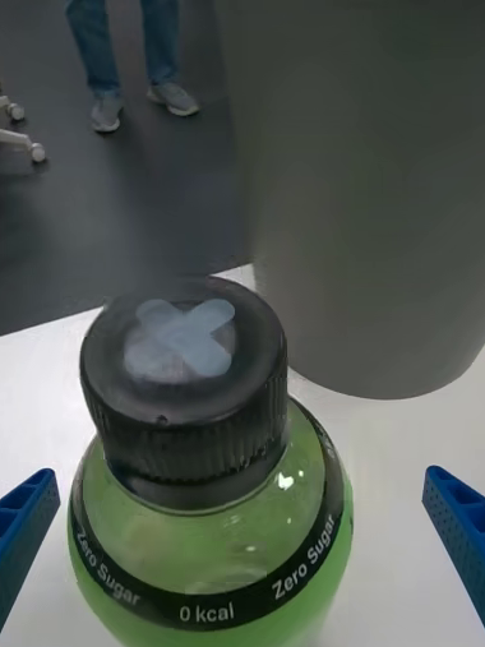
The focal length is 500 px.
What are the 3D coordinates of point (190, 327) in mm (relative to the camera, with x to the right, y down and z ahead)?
(-8, 1, 73)

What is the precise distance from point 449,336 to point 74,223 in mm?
1610

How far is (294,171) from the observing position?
211 millimetres

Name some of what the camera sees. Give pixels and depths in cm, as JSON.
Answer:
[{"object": "bottle", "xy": [207, 508], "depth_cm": 7.8}]

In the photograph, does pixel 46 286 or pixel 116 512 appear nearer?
pixel 116 512

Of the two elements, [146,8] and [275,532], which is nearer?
[275,532]

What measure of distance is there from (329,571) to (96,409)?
58 mm

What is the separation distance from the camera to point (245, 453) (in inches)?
2.81

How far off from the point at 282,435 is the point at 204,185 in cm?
182.6

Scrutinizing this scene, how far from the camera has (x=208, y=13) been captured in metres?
3.079

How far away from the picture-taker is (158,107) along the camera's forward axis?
225.5 cm

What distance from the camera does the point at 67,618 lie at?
23.1 cm

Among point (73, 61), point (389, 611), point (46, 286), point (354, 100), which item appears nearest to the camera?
point (354, 100)

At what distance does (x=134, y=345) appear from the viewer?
71mm

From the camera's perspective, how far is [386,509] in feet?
0.856

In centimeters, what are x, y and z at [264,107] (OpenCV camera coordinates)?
(0.9, -8.6, 20.2)

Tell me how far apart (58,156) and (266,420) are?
7.060ft

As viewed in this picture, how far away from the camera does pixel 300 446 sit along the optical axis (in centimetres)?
9.8
